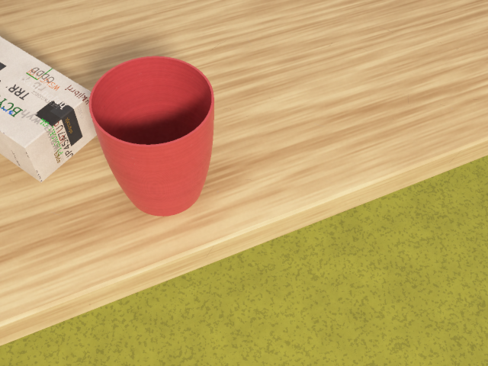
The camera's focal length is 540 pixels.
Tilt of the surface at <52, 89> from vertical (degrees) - 90°
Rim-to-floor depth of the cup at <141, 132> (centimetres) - 7.8 cm
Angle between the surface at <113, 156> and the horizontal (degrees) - 88°
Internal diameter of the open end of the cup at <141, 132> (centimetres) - 6.7 cm
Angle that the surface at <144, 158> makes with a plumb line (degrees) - 1°
